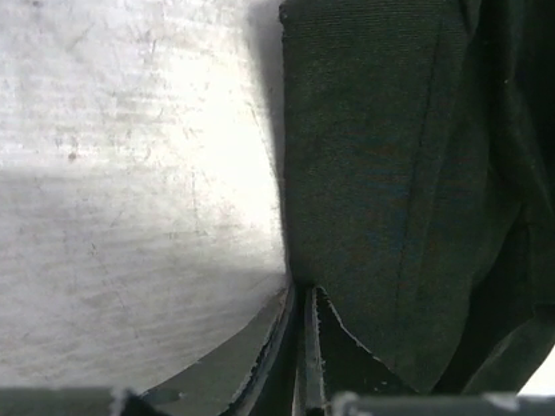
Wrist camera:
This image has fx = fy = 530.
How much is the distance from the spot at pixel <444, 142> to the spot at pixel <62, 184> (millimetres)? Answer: Around 104mm
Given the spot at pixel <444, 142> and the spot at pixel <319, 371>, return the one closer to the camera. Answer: The spot at pixel <319, 371>
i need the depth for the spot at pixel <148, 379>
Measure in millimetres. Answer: Around 130mm
